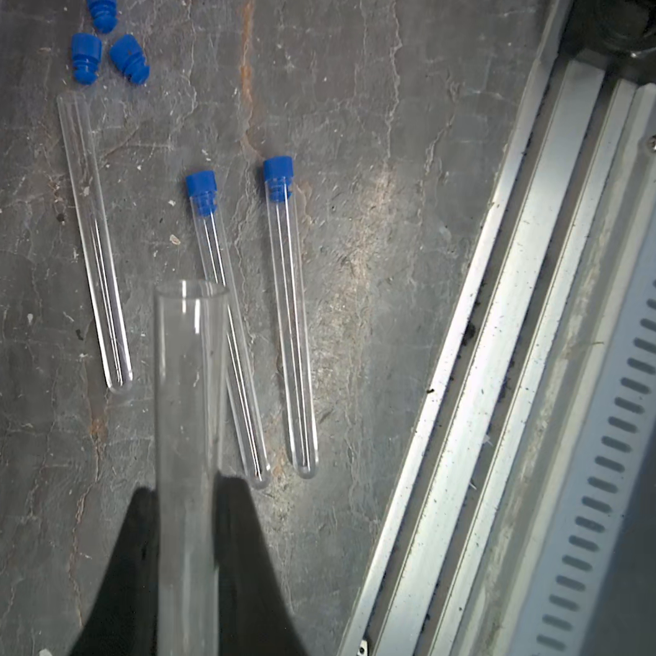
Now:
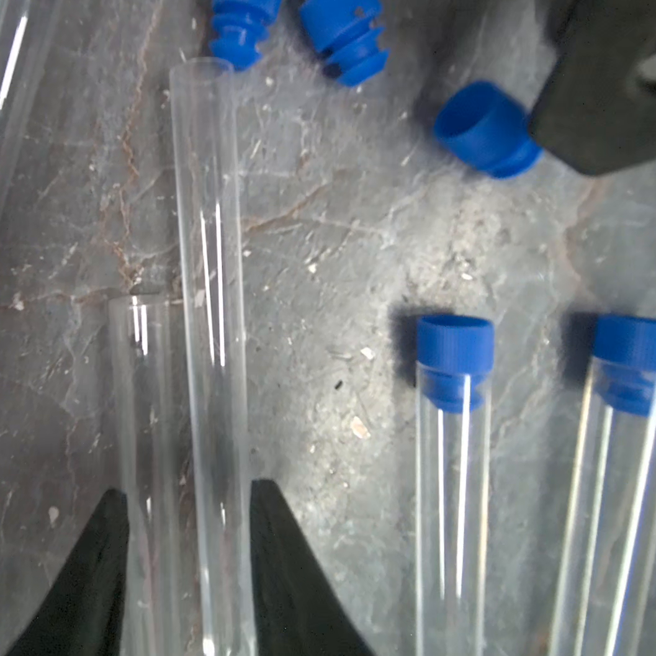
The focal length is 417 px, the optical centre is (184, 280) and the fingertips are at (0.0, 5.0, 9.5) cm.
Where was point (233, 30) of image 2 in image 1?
[82, 66]
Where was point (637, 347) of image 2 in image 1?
[272, 170]
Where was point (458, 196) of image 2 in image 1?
[197, 124]
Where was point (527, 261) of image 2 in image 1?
[232, 148]
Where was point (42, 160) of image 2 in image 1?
[3, 138]
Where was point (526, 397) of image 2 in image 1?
[246, 210]
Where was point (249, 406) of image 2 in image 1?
[121, 239]
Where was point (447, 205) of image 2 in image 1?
[194, 129]
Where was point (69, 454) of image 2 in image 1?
[34, 283]
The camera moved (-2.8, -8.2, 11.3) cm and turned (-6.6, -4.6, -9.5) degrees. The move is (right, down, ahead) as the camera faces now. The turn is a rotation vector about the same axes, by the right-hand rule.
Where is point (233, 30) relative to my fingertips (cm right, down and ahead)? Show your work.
Match in image 1: (82, 66)
Lens distortion: small
Without the rotation = (82, 66) rotated by (6.6, 4.6, 9.5) degrees = (153, -8)
Shift in x = 153 − 233 = -80 px
Pixels from centre = 153 − 184 = -31 px
Depth = (focal length × move right − pixels from centre × move ahead) / shift = (417 × (-2.8) − (-31) × 11.3) / (-80) = (-1167.6 − (-350.3)) / (-80) = -817.3 / (-80) = 10.2 cm
Right of the camera ≈ 1.2 cm
Down from the camera ≈ -5.7 cm
Offset = (right, down, depth) − fingertips = (1.2, -5.7, 10.2) − (0.0, 5.0, 9.5) = (1.2, -10.7, 0.7) cm
Between the fingers? no
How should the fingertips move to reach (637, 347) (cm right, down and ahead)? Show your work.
Match in image 1: (272, 170)
Lens distortion: small
Without the rotation = (272, 170) rotated by (6.6, 4.6, 9.5) degrees = (334, 134)
Shift in x = 334 − 637 = -303 px
Pixels from centre = 334 − 184 = 150 px
Depth = (focal length × move right − pixels from centre × move ahead) / shift = (417 × (-2.8) − 150 × 11.3) / (-303) = (-1167.6 − 1695) / (-303) = -2862.6 / (-303) = 9.4 cm
Right of the camera = (x − centre x) × depth / focal length = (637 − 184) × 9.4 / 417 = 10.2 cm
Down from the camera = (y − centre y) × depth / focal length = (347 − 280) × 9.4 / 417 = 1.5 cm
Offset = (right, down, depth) − fingertips = (10.2, 1.5, 9.4) − (0.0, 5.0, 9.5) = (10.2, -3.5, -0.1) cm
Between the fingers? no
